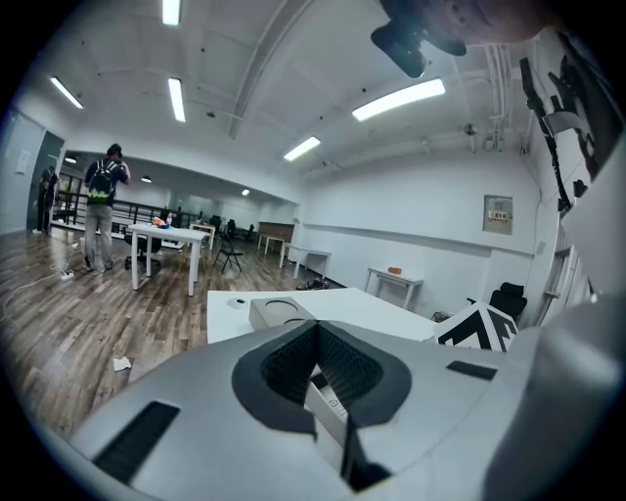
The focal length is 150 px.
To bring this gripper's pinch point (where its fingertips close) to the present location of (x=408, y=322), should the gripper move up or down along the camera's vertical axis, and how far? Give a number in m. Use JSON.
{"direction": "down", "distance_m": 0.254}

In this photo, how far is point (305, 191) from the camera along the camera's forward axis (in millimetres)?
5041

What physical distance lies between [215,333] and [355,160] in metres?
4.02

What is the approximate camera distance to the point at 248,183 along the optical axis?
12.733 ft

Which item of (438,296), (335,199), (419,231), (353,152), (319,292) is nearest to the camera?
(319,292)

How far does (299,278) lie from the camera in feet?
11.47

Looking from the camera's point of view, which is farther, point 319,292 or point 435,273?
point 435,273

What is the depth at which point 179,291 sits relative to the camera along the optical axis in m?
1.45

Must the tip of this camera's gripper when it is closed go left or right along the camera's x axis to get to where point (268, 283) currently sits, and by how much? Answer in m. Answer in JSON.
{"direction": "left", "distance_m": 0.893}

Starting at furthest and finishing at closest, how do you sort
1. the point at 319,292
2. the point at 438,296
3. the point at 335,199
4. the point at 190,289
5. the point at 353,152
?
the point at 335,199 > the point at 353,152 > the point at 438,296 > the point at 190,289 > the point at 319,292

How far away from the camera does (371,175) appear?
311.1cm

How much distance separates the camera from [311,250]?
3476 millimetres

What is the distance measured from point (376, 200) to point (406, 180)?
74.1 cm

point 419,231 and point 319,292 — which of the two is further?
point 419,231

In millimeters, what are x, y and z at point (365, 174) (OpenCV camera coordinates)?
(1199, -1780, 3241)

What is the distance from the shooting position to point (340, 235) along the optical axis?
370.8 centimetres

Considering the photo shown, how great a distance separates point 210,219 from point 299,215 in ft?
11.22

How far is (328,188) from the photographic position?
13.766 feet

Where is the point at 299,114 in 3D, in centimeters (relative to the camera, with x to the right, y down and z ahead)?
(-31.6, -272.4, 239.4)

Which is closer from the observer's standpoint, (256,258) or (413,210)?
(413,210)

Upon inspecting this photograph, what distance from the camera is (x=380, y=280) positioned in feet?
9.01

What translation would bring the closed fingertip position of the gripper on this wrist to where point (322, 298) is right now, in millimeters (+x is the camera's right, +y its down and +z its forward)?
(23, 168, 521)

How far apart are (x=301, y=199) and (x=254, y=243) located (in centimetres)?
273.3

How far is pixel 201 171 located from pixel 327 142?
330.9 centimetres

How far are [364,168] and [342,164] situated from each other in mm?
640

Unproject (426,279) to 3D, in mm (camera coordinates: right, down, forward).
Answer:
(1863, 514, 2105)

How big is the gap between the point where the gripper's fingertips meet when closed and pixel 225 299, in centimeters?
43.1
